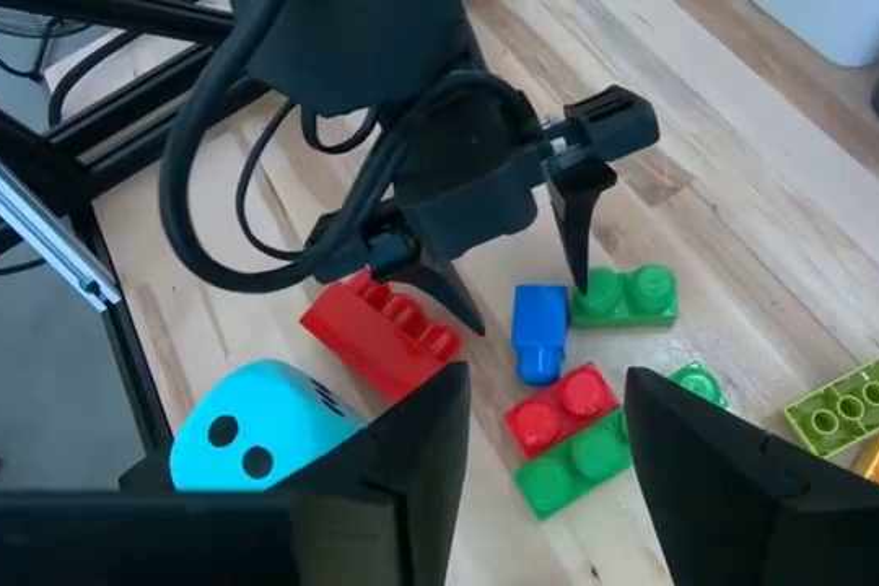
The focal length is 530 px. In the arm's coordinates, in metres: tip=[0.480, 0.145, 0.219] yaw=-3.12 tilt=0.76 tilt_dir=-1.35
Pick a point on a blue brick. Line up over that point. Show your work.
Blue brick: pixel (539, 306)
Spot straight below the gripper: (586, 461)
Gap right in the image ≈ -0.023 m
Gap up in the image ≈ 0.091 m
Image right, in the arm's axes = (cos(yaw), sin(yaw)) = (cos(-3.12), sin(-3.12)) = (-1.000, -0.022)
Image up, in the arm's axes = (-sin(yaw), cos(yaw)) = (0.022, -1.000)
Move = gap right × image right + gap up × image up = -0.023 × (-1.000, -0.022) + 0.091 × (0.022, -1.000) = (0.025, -0.090) m
Target = tip + move = (0.480, 0.145) + (0.025, -0.090) = (0.505, 0.055) m
Length of the move = √(0.025² + (-0.090)²) = 0.093 m
Lined up already (within 0.02 m)? 0.093 ≥ 0.02, so no
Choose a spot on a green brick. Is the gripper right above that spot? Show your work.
Green brick: pixel (865, 401)
Spot straight below the gripper: (586, 461)
Gap right in the image ≈ 0.151 m
Gap up in the image ≈ 0.030 m
Image right, in the arm's axes = (cos(yaw), sin(yaw)) = (cos(-3.12), sin(-3.12)) = (-1.000, -0.022)
Image up, in the arm's axes = (-sin(yaw), cos(yaw)) = (0.022, -1.000)
Move = gap right × image right + gap up × image up = 0.151 × (-1.000, -0.022) + 0.030 × (0.022, -1.000) = (-0.150, -0.033) m
Target = tip + move = (0.480, 0.145) + (-0.150, -0.033) = (0.330, 0.112) m
Length of the move = √((-0.150)² + (-0.033)²) = 0.154 m
Lined up (within 0.02 m)? 0.154 ≥ 0.02, so no
